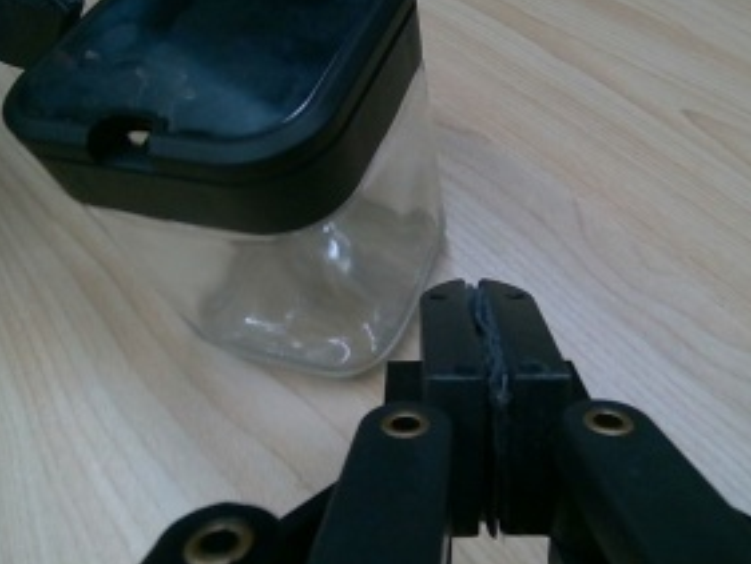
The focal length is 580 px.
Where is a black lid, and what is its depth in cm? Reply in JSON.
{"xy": [201, 110], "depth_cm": 10.6}
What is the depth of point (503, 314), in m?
0.095
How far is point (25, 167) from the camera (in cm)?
24.8
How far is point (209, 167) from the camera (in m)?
0.100
